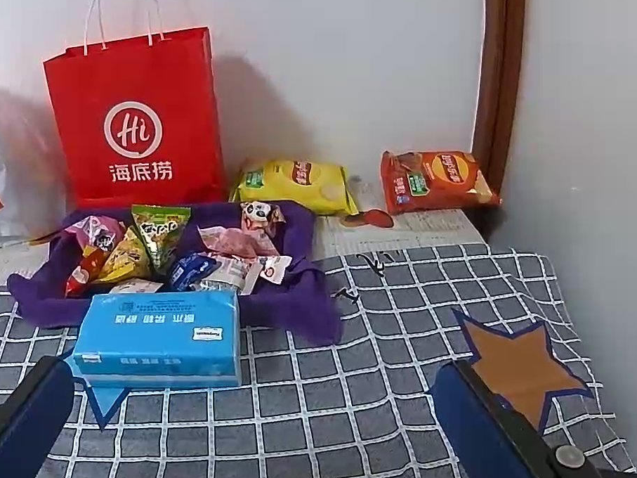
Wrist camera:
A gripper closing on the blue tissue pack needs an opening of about 9 cm.
